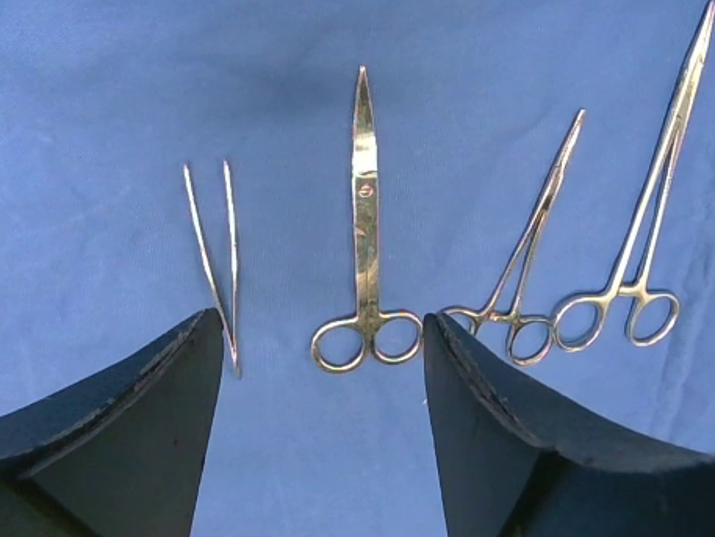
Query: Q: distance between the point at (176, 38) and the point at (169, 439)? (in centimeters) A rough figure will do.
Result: 15 cm
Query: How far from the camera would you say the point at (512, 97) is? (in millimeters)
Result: 240 mm
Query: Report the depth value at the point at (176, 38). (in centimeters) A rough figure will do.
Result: 21 cm
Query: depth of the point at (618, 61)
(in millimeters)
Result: 240 mm
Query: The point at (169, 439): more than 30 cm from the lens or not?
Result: no
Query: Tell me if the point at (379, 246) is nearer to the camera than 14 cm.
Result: no
